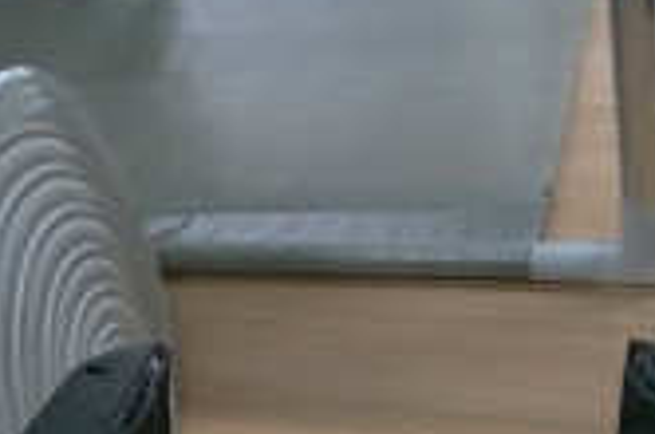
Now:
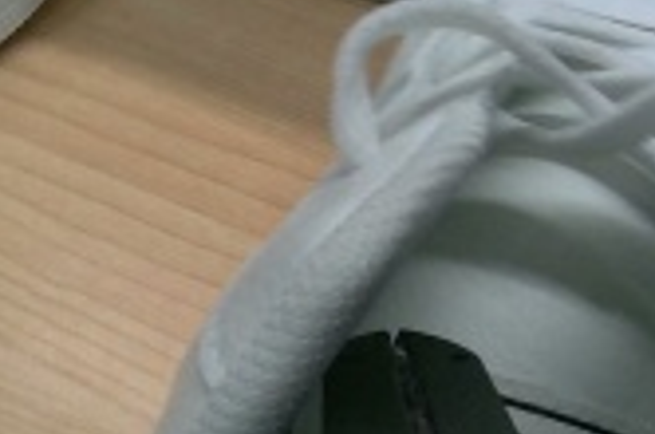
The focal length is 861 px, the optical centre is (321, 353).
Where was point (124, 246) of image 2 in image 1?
out of view
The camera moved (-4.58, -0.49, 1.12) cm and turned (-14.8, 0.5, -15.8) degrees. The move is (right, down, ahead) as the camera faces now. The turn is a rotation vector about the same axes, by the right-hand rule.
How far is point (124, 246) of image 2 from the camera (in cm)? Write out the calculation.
Match in image 1: out of view, so can't triangulate
Estimated depth ≈ 21.8 cm
